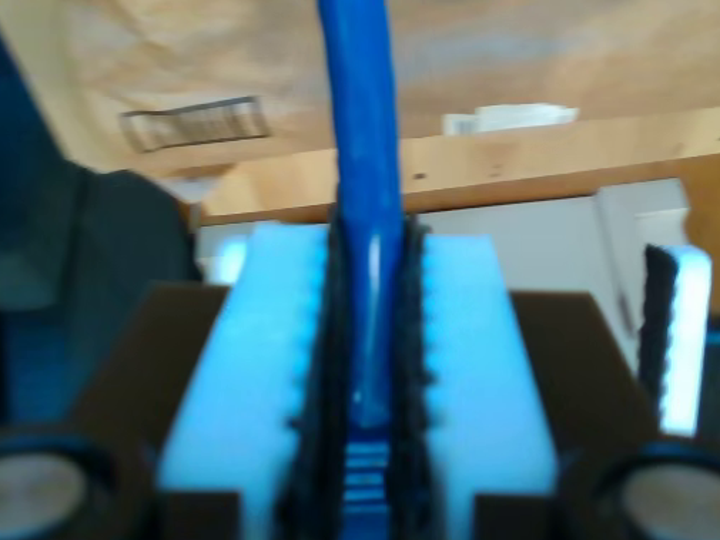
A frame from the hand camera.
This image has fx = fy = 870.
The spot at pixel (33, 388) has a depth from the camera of 112 cm.
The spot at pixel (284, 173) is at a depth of 68 cm.
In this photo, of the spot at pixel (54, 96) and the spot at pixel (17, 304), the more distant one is the spot at pixel (17, 304).
